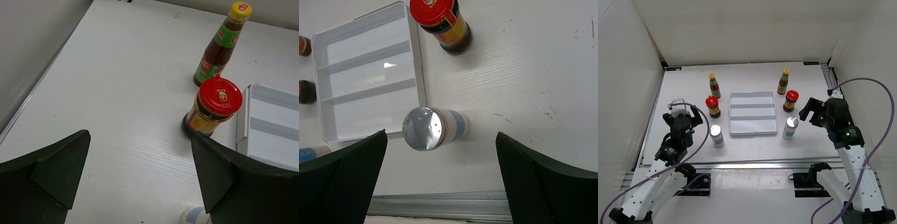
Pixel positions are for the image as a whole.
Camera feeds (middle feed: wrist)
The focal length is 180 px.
The metal rail at [439, 203] is located 11.3 inches from the end effector's fingertips.
